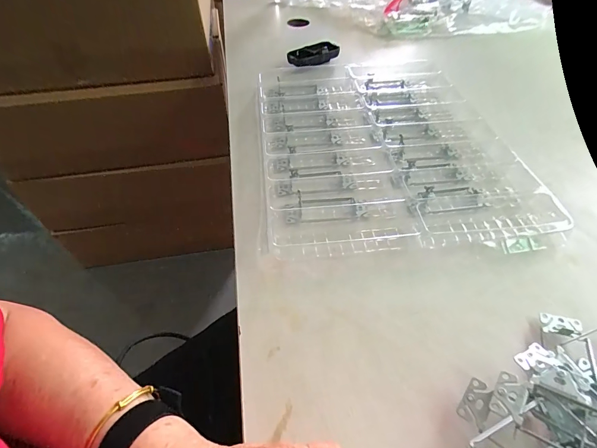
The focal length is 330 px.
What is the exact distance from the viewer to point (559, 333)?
29.9 cm

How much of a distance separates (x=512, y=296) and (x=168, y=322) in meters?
0.979

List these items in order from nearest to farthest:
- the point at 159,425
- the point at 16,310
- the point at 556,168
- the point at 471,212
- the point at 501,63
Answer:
the point at 159,425, the point at 16,310, the point at 471,212, the point at 556,168, the point at 501,63

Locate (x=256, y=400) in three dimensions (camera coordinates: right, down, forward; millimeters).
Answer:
(-36, 148, 279)

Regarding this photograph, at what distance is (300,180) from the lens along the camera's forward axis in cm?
43.2

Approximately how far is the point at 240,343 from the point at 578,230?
15.53 inches

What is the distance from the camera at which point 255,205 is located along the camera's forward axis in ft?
1.435

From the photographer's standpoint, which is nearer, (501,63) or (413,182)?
(413,182)

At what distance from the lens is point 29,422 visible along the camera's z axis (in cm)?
25.3

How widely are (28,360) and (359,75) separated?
602 mm

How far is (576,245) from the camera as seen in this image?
369mm

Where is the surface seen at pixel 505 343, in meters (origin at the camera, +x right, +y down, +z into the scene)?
(0.191, 0.111, 0.307)

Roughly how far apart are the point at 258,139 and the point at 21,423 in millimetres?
412

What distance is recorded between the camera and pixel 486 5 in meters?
0.840

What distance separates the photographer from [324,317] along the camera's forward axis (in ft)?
1.075

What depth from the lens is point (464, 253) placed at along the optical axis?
0.372 metres

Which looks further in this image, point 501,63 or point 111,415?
point 501,63

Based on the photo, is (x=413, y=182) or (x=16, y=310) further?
(x=413, y=182)

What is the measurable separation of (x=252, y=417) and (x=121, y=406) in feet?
0.326

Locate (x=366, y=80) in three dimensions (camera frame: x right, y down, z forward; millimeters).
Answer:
(121, -258, 598)

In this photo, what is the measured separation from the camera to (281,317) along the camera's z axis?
1.079 feet

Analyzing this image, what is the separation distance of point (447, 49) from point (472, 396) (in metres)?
0.777

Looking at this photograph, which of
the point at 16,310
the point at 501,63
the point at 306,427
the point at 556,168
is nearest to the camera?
the point at 306,427
